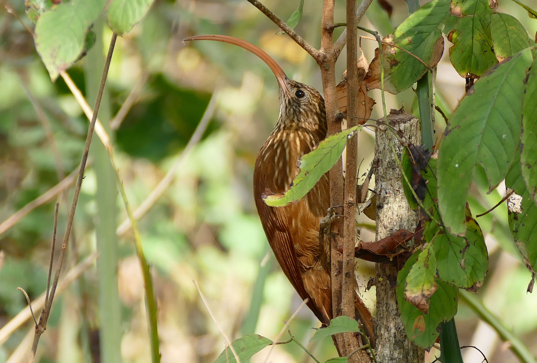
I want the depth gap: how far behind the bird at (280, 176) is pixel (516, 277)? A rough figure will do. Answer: 5 inches
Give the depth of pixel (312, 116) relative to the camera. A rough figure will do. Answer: 20 inches
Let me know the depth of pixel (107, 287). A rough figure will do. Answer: 16 inches
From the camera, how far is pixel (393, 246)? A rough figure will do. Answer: 14 inches
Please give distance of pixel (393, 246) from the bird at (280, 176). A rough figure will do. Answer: 6 inches
